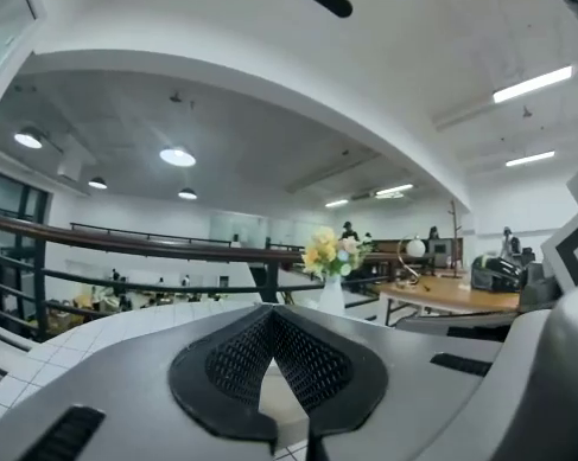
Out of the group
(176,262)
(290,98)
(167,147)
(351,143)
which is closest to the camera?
(290,98)

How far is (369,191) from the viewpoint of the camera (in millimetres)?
5656

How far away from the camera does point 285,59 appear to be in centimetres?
111.4

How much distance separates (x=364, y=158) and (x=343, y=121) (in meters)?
3.198

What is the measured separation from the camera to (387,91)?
1937 mm

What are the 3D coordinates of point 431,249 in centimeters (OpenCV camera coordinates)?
(237.2, 34.3, 263.7)

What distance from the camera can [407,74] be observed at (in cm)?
181.3

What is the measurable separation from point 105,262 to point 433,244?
25.332 feet

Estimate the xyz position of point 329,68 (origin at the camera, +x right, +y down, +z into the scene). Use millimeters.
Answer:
(447, -1598, 1389)

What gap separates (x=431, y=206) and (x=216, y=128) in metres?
6.090

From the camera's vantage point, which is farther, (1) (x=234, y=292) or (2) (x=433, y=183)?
(2) (x=433, y=183)

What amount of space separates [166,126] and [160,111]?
43.6 cm

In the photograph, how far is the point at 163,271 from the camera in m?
4.517

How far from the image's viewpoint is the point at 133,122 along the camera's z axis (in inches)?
94.81

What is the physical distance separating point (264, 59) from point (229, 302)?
1.622 meters

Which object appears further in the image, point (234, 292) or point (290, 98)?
point (290, 98)

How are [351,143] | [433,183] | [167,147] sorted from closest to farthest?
[167,147], [433,183], [351,143]

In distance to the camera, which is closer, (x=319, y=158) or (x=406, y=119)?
(x=406, y=119)

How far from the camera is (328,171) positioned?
16.112 ft

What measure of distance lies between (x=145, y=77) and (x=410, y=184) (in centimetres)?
668.5

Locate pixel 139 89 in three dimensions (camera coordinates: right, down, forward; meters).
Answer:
(-2.280, -2.198, 1.742)

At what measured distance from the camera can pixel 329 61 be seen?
4.654 ft

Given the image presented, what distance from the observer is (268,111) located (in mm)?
2716
